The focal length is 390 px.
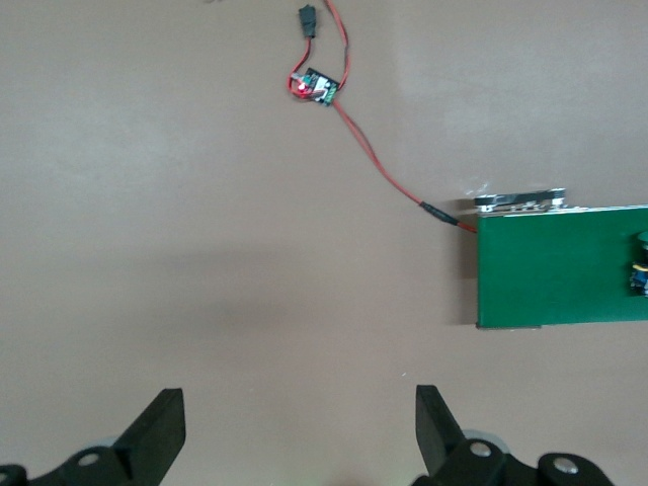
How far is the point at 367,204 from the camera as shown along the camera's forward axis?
22.47 inches

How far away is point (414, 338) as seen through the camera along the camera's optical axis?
0.604 metres

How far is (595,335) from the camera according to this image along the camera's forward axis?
1.913ft

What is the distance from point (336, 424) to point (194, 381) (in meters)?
0.244

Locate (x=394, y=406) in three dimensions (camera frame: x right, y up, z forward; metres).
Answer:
(0.108, -0.256, 0.628)

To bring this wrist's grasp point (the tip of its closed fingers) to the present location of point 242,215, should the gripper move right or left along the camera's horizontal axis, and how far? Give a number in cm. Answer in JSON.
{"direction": "left", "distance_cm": 11.6}

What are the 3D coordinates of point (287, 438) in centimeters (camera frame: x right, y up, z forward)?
(-6.7, -32.0, 65.3)

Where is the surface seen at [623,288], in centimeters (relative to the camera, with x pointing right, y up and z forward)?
(37.7, -5.2, 49.4)

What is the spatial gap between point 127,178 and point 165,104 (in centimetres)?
12.6

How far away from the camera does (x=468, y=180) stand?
21.83 inches

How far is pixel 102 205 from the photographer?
0.599 metres

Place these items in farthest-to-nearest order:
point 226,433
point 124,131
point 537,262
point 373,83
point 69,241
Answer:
point 226,433 > point 69,241 > point 124,131 > point 373,83 > point 537,262

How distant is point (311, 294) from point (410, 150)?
0.843 ft

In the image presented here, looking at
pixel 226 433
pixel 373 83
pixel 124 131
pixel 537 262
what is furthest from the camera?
pixel 226 433

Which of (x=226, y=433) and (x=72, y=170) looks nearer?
(x=72, y=170)

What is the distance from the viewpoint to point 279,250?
1.945 ft

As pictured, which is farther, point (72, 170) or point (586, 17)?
point (72, 170)

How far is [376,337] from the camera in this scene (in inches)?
23.95

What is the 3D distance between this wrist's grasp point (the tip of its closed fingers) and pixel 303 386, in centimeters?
49.7

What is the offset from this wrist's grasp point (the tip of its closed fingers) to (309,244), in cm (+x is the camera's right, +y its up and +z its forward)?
(-1.6, 6.7, 42.4)

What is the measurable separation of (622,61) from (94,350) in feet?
2.918

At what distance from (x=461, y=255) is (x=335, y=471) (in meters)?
0.418

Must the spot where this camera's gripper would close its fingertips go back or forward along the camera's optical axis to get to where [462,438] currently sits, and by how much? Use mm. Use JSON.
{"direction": "back", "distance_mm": 49}

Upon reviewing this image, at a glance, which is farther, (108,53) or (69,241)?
(69,241)

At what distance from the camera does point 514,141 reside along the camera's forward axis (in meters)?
0.540

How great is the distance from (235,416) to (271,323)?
18.0cm

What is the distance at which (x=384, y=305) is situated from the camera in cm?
59.8
